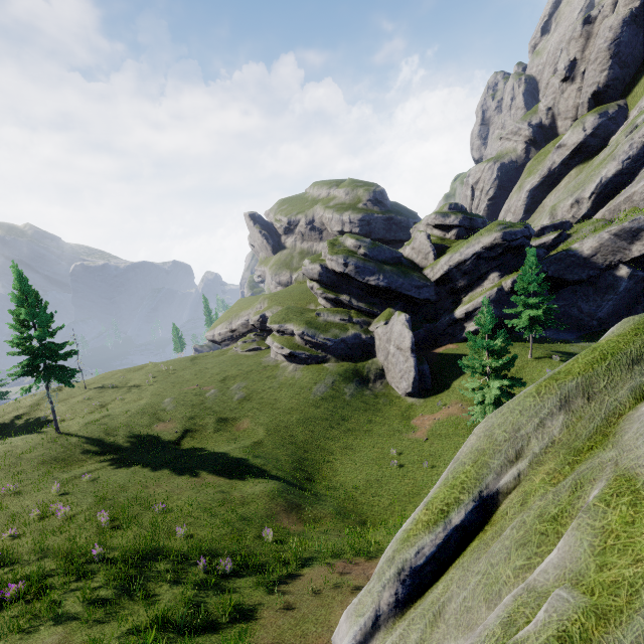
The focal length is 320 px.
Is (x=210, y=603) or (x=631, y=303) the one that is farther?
(x=631, y=303)

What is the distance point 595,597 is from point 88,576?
57.1 ft

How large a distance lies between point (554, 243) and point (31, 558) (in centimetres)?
5324

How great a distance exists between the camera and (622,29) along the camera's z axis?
2202 inches

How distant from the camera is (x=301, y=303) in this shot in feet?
169

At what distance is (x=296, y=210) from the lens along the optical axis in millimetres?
75188

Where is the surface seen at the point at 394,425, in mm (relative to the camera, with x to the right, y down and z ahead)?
(6970, 9855, 30766)

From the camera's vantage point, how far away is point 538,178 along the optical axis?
60.6 metres

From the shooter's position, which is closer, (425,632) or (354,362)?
(425,632)

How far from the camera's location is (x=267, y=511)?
19.5m

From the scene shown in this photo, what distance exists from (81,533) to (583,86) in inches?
3659

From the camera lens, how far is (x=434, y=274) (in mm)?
40469

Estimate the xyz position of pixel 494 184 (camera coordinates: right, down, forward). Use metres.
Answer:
(36.61, -29.14, 68.31)

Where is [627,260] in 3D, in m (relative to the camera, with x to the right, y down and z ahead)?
(32.69, -6.62, 34.47)

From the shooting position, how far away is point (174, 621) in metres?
10.6

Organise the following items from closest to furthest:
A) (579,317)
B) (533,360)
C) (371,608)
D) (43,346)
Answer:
(371,608) → (43,346) → (533,360) → (579,317)

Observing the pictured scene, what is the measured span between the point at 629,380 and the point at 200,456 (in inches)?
1101

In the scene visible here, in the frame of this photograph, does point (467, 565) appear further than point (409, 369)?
No

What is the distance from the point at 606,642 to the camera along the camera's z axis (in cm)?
253

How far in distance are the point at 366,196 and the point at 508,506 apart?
227 feet

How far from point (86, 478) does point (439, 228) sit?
158 ft

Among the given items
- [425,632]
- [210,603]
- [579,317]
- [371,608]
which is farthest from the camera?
[579,317]

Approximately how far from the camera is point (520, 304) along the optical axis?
1192 inches
